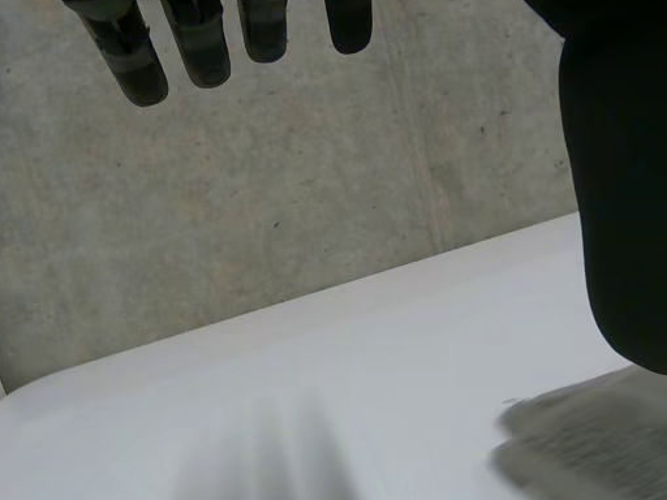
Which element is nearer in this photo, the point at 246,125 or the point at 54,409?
the point at 54,409

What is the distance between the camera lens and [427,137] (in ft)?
2.247

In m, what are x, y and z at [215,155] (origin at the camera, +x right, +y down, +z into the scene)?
(-0.144, -0.116, 0.636)

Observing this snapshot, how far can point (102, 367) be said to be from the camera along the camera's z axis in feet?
1.978

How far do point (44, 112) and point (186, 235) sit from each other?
20.6 centimetres

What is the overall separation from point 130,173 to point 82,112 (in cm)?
8.5

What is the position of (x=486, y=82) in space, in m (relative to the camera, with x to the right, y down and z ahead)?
(0.211, -0.231, 0.690)

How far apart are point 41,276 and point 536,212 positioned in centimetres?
65.3

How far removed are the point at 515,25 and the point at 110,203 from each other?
0.579 m

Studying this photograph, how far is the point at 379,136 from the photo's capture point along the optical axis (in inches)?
26.46

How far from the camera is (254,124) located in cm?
63.9

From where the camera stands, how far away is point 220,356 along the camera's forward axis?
54.4 centimetres

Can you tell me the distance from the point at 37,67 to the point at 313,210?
1.150 feet

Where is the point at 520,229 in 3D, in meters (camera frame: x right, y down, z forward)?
(0.272, -0.029, 0.726)

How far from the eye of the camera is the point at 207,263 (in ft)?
2.137

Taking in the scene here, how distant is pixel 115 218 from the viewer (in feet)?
2.048

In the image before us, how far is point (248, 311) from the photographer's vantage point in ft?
2.190

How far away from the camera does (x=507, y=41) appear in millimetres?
688

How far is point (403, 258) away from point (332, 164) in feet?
0.522

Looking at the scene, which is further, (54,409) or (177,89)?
(177,89)
